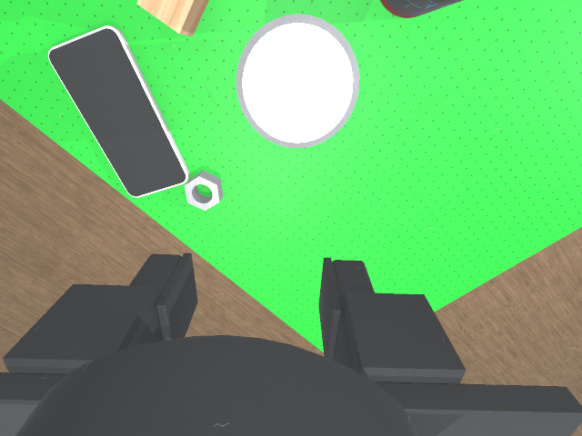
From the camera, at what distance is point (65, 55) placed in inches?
10.17

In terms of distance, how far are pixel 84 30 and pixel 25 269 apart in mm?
1423

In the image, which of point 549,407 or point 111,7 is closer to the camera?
point 549,407

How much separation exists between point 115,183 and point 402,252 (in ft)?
1.048

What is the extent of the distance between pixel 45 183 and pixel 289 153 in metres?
1.185

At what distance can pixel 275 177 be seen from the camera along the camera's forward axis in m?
0.313

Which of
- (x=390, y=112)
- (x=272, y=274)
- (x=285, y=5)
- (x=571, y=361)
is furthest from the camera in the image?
(x=571, y=361)

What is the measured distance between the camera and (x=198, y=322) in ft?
4.595

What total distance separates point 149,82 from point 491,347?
5.714ft

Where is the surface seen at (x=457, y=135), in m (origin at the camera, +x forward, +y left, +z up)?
(0.292, -0.158, 0.078)

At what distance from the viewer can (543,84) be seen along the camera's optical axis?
0.271 metres

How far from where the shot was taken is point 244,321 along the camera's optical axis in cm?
139.2

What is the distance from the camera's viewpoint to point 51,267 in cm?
127.0

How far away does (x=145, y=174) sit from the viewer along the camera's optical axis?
305 millimetres

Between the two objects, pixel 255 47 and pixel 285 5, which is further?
pixel 285 5

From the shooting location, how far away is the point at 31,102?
0.930 ft

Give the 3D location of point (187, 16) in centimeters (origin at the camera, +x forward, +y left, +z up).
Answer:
(22.5, 7.5, 14.7)
